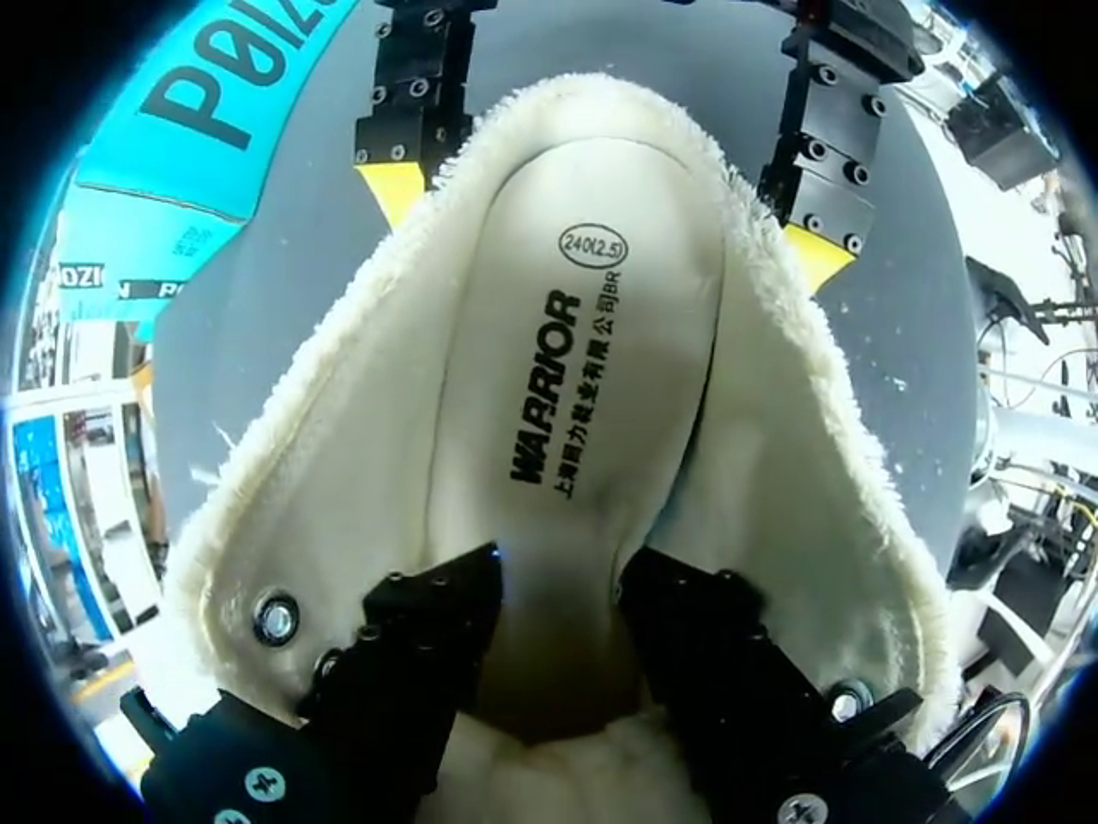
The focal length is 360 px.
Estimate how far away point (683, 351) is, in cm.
8.7
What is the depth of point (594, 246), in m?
0.084
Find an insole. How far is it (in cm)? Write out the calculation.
Pixel: (585, 330)
Endpoints: (440, 411), (680, 463)
Apparent span = √((680 − 440)² + (463 − 411)²) = 246 px
Real span ≈ 6.7 cm
Distance from the camera = focal length × real span / apparent span = 360 × 6.7 / 246 = 9.8 cm
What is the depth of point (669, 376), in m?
0.089
